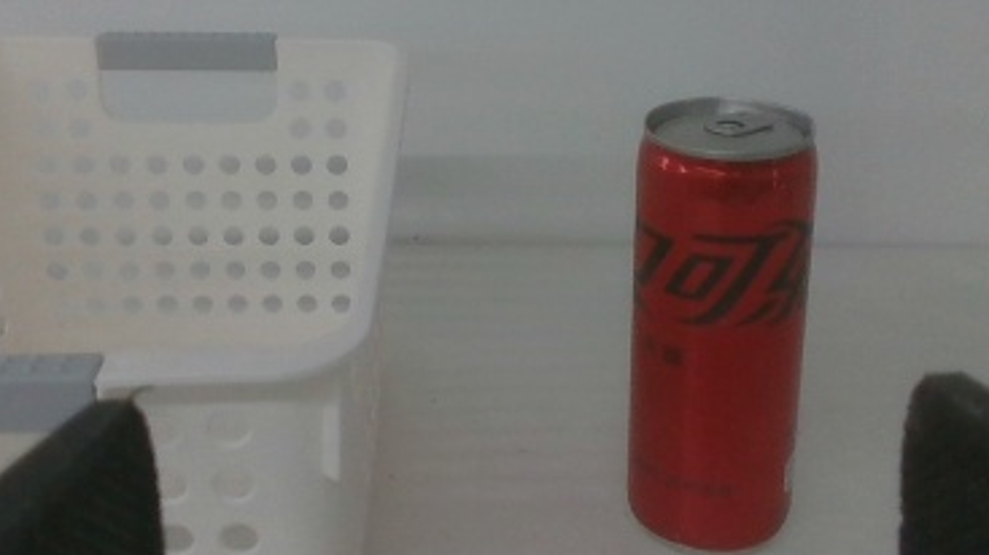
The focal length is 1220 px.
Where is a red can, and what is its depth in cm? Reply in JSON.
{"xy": [728, 152], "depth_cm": 35.4}
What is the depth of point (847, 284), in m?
0.604
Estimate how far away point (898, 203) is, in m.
0.644
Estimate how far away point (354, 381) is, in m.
0.283
